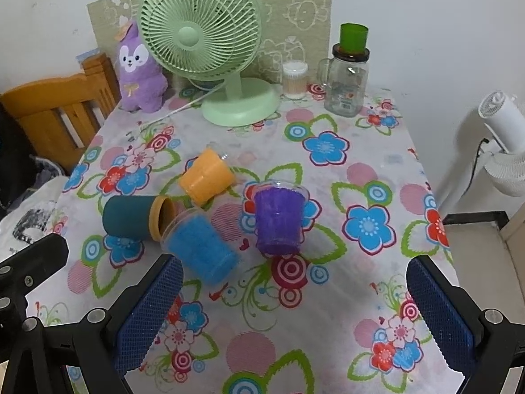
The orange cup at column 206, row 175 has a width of 72 mm.
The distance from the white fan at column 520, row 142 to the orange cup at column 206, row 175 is 723 mm.
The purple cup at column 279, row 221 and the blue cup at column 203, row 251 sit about 99 mm from each other.
